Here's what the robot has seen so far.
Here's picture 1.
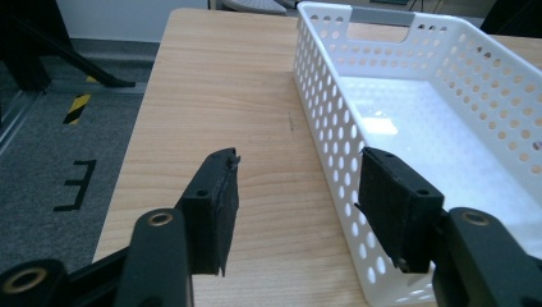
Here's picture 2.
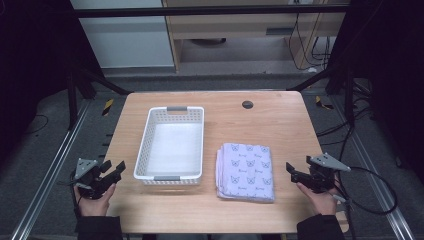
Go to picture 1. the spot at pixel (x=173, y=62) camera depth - 34 cm.
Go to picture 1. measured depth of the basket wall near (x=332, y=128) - 22 cm.
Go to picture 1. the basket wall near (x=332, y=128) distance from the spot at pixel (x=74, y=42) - 154 cm.
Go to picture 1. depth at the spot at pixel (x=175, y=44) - 37 cm.
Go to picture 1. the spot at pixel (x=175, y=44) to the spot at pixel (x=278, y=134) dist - 21 cm.
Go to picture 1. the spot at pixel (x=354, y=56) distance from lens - 34 cm.
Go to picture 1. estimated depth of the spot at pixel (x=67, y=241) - 76 cm.
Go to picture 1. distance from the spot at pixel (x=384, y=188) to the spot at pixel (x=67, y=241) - 93 cm.
